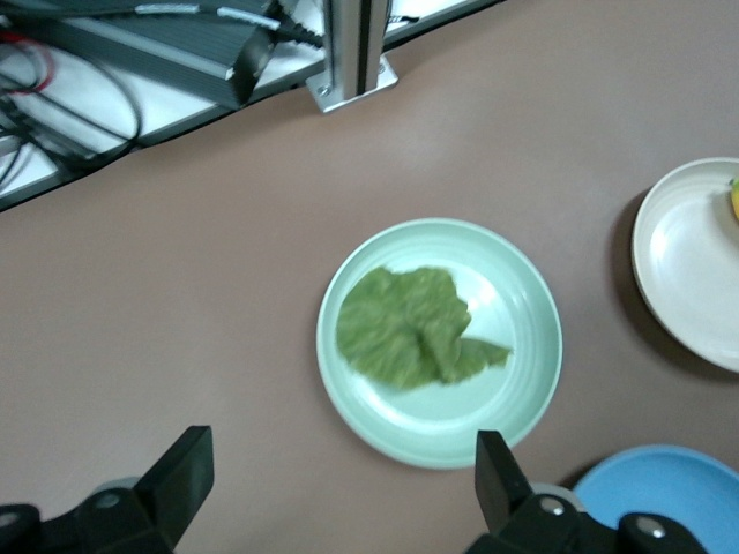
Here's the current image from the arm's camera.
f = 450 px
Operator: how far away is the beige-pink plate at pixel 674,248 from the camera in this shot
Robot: Approximately 409 mm
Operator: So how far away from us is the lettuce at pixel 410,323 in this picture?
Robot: Approximately 363 mm
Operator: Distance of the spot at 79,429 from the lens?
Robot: Approximately 352 mm
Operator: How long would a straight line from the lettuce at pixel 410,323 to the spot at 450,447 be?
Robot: Approximately 101 mm
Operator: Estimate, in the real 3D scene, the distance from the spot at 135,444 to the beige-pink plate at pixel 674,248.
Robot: Approximately 497 mm
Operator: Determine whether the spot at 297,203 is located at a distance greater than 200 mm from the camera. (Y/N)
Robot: Y
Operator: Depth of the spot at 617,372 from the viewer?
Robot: Approximately 384 mm
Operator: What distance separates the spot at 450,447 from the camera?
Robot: Approximately 350 mm
